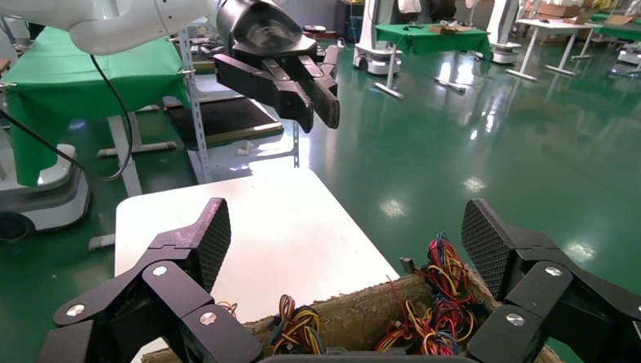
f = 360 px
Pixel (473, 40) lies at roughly 3285 millimeters from the camera.
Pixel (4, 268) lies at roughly 1488 millimeters from the camera.
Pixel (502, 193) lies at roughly 2136 millimeters from the camera.
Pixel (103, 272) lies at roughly 1470 millimeters from the camera.
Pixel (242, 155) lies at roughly 1768 millimeters from the camera.
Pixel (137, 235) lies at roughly 832 millimeters from the camera.
